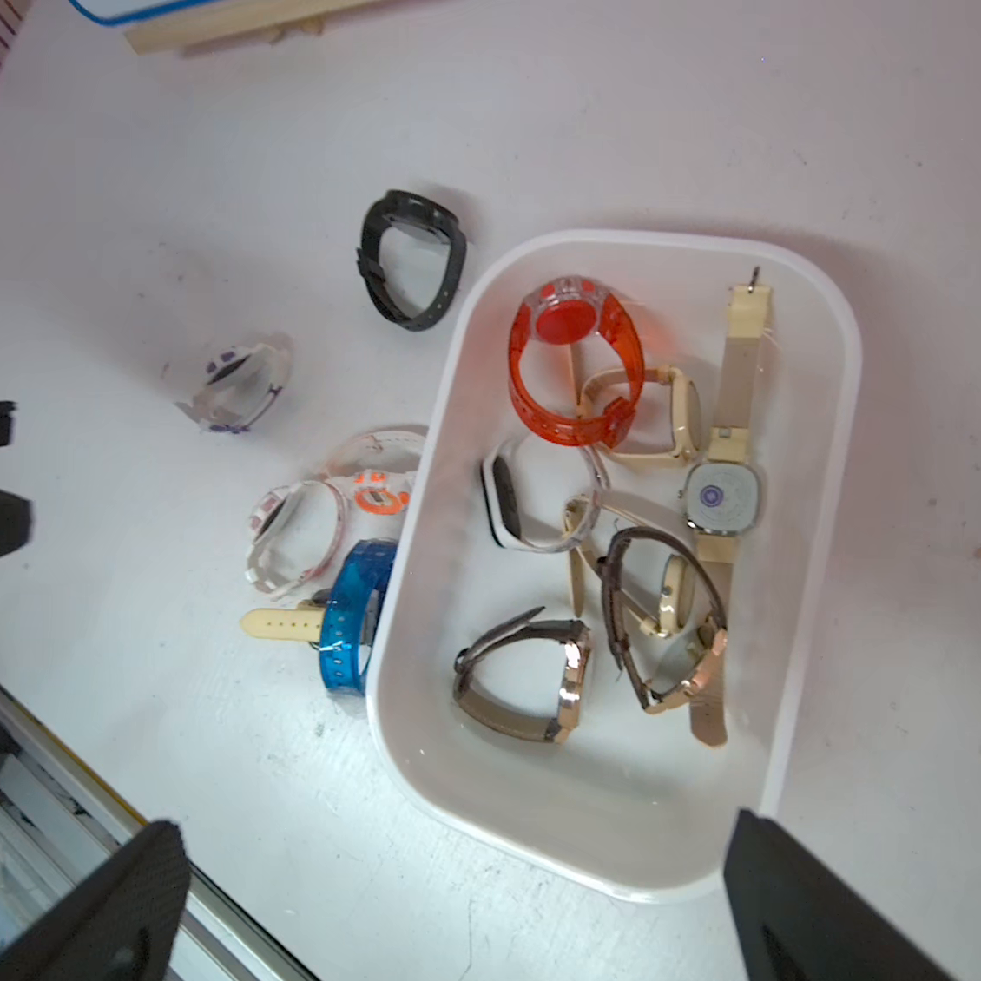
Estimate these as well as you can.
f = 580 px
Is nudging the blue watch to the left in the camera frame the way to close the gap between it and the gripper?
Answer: no
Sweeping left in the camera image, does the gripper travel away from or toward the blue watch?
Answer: toward
